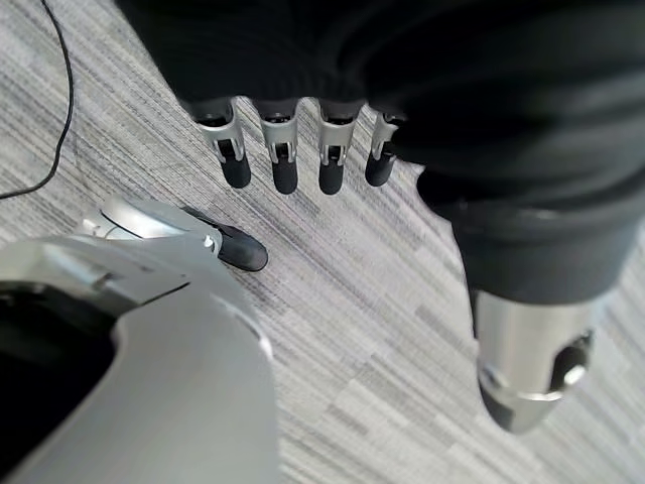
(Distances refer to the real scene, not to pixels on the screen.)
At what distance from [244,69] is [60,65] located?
666mm

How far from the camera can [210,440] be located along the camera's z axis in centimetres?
11.8

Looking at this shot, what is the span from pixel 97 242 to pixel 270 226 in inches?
18.59

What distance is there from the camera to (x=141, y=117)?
562 millimetres

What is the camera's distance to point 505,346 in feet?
0.248

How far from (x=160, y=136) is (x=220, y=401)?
0.584m

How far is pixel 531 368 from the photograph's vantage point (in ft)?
0.249

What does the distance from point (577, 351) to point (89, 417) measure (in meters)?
0.131

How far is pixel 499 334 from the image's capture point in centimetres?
7.5

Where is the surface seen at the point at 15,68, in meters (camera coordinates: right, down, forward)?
(-0.512, -0.313, 0.502)

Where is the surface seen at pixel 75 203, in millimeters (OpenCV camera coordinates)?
(-448, -99, 555)

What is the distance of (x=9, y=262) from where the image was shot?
142 millimetres

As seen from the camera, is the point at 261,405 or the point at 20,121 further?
the point at 20,121

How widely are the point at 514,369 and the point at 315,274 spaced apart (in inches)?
23.58

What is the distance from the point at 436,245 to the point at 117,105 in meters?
0.679

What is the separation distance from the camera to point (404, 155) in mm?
67

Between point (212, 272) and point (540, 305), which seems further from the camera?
point (212, 272)

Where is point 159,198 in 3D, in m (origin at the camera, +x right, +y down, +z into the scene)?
(-0.314, -0.114, 0.583)

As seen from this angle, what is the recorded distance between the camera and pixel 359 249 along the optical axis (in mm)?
682

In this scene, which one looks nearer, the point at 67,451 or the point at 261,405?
the point at 67,451

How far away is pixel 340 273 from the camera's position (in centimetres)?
68.3

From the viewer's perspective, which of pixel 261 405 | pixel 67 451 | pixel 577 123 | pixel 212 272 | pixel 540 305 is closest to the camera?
pixel 577 123

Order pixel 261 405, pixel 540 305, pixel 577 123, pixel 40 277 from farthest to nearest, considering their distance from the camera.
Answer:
1. pixel 261 405
2. pixel 40 277
3. pixel 540 305
4. pixel 577 123
